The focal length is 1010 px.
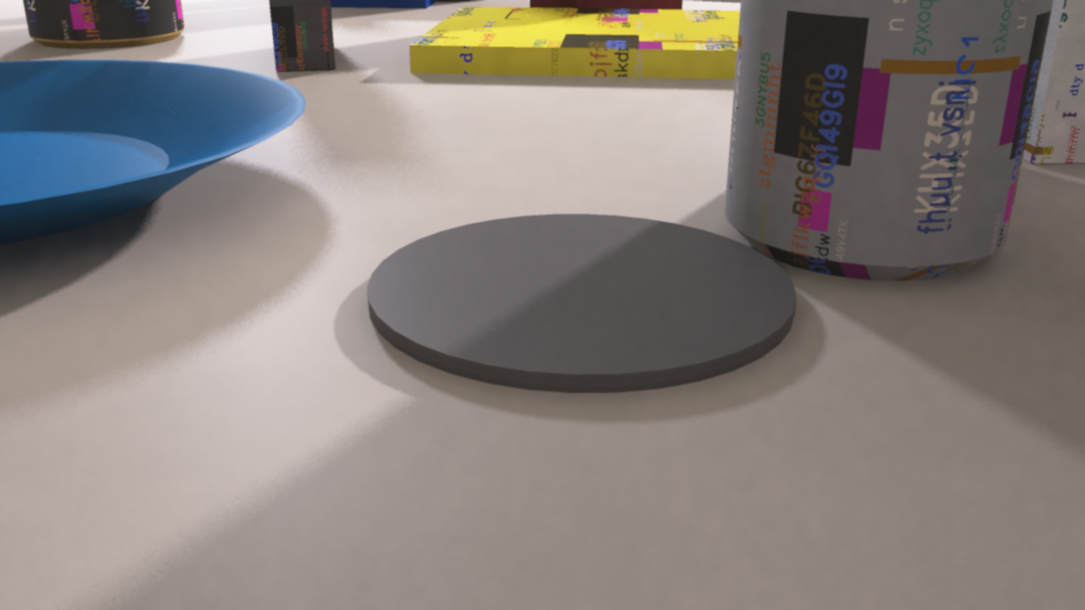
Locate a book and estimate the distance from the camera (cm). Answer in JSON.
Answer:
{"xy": [581, 43], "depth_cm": 50.1}

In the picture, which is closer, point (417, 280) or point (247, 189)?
point (417, 280)

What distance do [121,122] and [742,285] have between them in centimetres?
25.0

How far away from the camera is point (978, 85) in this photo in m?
0.22

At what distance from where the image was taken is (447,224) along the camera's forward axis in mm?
284

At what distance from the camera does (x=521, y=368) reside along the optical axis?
0.633ft

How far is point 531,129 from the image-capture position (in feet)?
1.28

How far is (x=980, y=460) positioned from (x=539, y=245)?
0.12 m

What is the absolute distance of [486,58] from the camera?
494mm

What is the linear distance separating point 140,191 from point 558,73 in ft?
0.87

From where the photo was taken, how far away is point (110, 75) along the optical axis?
0.39 m

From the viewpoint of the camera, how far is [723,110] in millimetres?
423

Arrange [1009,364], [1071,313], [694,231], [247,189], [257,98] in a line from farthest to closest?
[257,98]
[247,189]
[694,231]
[1071,313]
[1009,364]

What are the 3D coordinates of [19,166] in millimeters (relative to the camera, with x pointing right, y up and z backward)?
(-167, 44, -324)

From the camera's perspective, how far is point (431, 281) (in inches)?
9.20

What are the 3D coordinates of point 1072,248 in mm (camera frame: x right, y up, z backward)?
(140, 15, -268)

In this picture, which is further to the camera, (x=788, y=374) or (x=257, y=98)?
(x=257, y=98)

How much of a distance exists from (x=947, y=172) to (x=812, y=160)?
0.098ft
